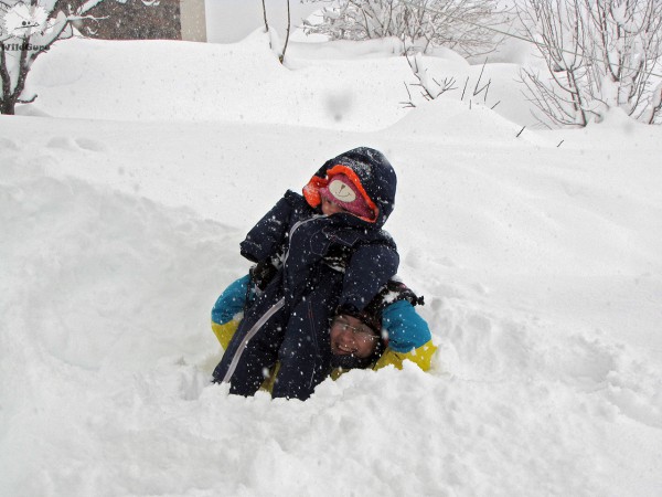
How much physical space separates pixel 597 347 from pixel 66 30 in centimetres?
652

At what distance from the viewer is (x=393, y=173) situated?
91.1 inches

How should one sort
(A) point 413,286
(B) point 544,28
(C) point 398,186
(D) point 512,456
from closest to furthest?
(D) point 512,456 → (A) point 413,286 → (C) point 398,186 → (B) point 544,28

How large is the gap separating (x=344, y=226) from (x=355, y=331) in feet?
1.34

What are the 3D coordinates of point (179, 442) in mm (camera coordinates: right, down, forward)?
(-404, 516, 1578)

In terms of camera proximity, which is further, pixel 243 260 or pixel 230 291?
pixel 243 260

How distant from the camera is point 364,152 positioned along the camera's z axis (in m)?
2.32

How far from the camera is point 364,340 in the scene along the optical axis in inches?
87.5

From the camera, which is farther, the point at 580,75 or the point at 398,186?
the point at 580,75

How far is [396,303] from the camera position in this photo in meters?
2.22

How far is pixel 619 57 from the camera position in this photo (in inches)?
338

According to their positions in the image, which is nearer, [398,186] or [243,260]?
[243,260]

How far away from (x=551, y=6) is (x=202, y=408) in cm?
885

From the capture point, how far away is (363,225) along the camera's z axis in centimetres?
229

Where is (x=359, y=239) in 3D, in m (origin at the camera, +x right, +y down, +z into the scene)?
(0.11, -0.04, 2.28)

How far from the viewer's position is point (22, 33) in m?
6.13

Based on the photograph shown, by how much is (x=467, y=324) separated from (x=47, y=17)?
19.2 ft

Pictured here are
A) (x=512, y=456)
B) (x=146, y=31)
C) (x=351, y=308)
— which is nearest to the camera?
(x=512, y=456)

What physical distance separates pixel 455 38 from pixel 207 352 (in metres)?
16.5

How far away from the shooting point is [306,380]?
2.17 metres

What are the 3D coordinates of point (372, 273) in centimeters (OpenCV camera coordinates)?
(15, 9, 218)

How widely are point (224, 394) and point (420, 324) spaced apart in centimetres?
76

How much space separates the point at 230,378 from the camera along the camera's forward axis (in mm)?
2270
